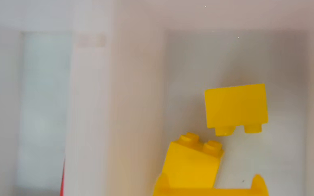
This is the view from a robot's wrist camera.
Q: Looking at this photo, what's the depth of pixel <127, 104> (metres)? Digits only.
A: 0.144
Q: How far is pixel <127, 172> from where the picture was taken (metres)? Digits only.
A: 0.147
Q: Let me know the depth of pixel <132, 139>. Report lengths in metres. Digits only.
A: 0.153
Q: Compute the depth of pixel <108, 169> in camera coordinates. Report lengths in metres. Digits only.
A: 0.130
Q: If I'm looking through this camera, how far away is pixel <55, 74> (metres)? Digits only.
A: 0.233
